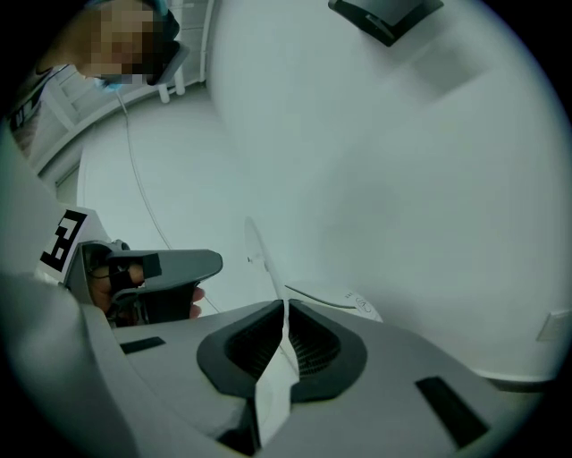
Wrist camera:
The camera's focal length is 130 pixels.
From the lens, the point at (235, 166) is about 1033 mm away.
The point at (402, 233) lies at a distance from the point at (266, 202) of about 793 mm.
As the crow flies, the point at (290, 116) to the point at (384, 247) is 532 mm.
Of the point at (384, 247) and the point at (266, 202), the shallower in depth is the point at (384, 247).
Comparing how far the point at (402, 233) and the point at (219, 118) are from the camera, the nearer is the point at (402, 233).
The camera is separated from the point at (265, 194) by 874 mm.
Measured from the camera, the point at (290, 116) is 398 mm away.
